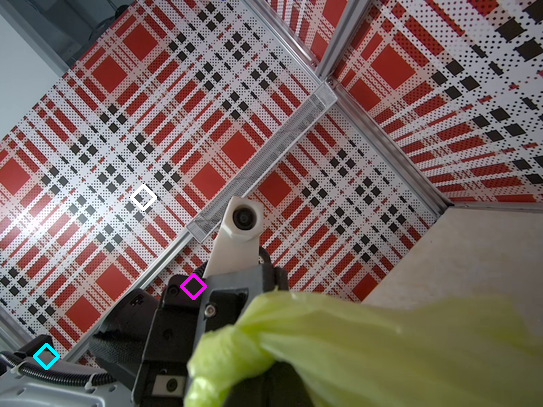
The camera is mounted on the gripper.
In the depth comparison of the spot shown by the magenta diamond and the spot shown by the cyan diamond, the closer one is the spot shown by the magenta diamond.
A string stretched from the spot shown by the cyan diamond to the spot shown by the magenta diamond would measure 287 mm.
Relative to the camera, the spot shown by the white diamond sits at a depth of 610 mm.
